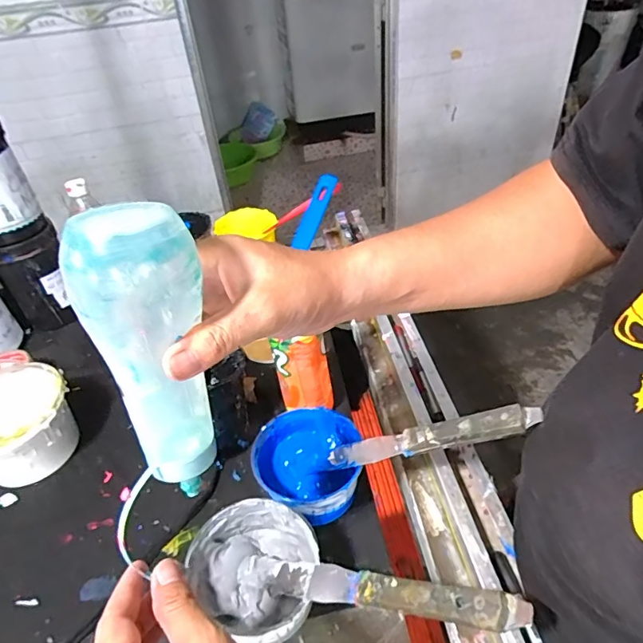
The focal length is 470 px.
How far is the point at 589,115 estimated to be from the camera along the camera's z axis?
32.9 cm

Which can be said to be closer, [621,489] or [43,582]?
[621,489]

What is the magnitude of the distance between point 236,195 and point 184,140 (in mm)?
938

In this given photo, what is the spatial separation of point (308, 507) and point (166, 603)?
0.216m

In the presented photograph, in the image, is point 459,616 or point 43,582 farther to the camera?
point 43,582

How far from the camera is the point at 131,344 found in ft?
0.794

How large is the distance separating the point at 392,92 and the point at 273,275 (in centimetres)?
198.0

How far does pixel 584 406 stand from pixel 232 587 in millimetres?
342

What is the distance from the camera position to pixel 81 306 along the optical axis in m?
0.227

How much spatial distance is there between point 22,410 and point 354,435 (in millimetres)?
382

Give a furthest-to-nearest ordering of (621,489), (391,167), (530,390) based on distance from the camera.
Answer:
(391,167) > (530,390) > (621,489)

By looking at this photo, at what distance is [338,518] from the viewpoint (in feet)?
1.629

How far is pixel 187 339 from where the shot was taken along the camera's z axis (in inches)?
9.99

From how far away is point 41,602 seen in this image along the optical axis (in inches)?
18.27

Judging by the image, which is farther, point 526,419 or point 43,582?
point 43,582

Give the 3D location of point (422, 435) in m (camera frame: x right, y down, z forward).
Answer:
(0.093, 0.105, 0.431)

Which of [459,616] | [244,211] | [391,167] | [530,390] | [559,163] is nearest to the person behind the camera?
[459,616]

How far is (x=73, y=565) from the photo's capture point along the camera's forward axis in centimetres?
49.0

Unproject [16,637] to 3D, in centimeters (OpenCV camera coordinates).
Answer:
(-28.8, 29.8, 44.1)

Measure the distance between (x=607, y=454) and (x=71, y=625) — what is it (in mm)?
489

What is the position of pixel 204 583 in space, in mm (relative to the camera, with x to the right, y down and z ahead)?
(-105, 235, 419)

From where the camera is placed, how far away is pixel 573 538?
0.277 meters

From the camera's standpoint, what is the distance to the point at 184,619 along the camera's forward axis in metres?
0.255
